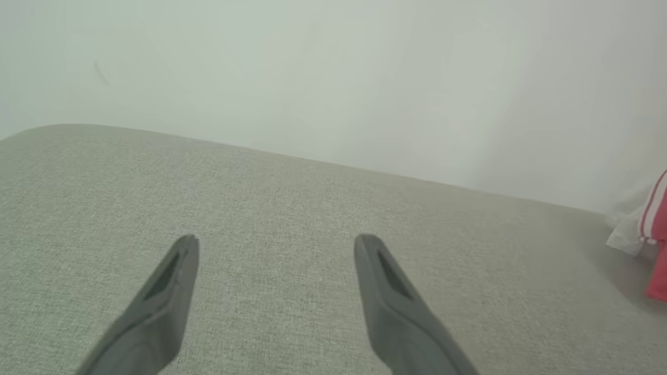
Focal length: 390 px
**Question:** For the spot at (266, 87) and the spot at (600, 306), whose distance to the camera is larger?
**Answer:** spot at (266, 87)

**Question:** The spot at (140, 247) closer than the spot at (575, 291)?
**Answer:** Yes

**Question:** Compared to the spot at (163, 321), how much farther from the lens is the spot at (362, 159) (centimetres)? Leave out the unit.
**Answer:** 57.8

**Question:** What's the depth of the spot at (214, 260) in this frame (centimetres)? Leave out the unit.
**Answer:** 25.1

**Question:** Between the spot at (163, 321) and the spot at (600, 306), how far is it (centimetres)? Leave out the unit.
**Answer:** 34.2

